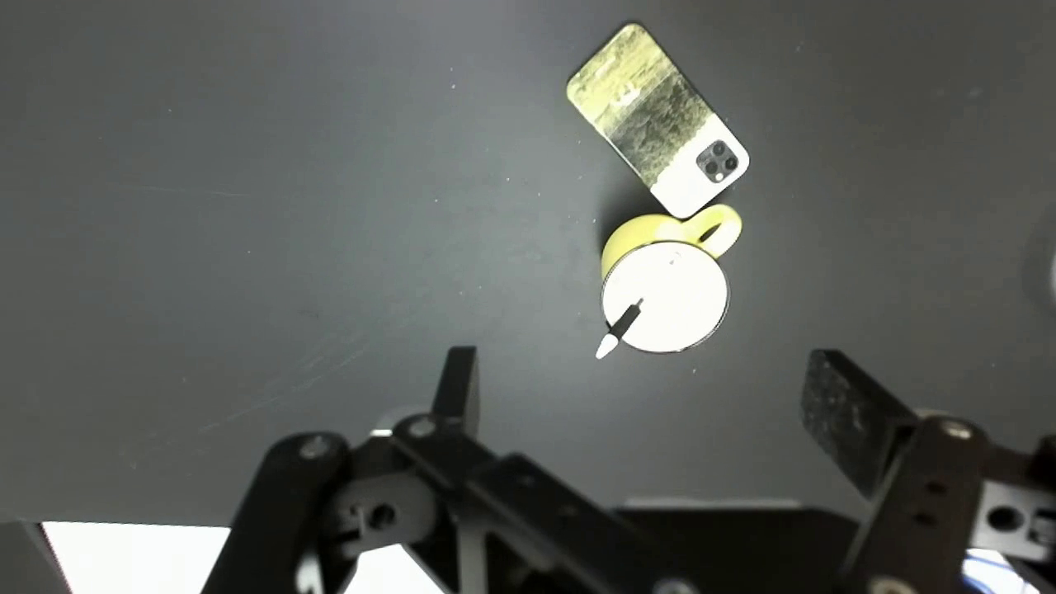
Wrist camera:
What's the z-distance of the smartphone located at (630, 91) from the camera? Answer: 18.4 inches
